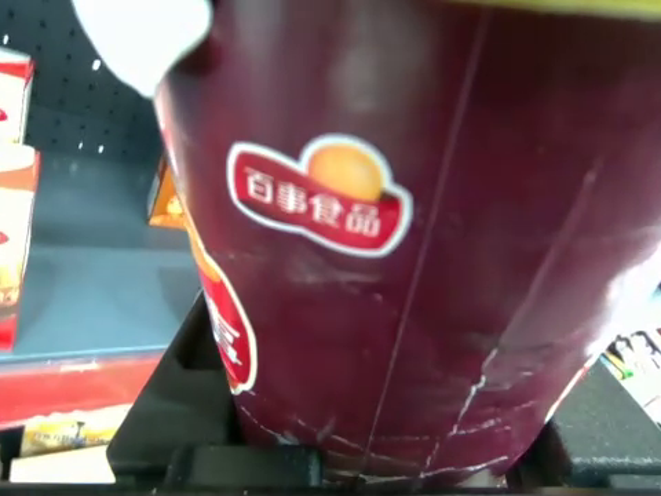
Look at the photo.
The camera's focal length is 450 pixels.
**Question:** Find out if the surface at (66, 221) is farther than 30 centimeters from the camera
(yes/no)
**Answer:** Yes.

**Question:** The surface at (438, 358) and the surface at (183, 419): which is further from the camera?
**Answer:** The surface at (183, 419).

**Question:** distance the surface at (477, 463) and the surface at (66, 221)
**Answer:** Around 42.1 centimeters.

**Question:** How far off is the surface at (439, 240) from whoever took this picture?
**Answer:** Around 4.4 centimeters.

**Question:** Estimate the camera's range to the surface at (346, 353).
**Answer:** Around 5.6 centimeters.

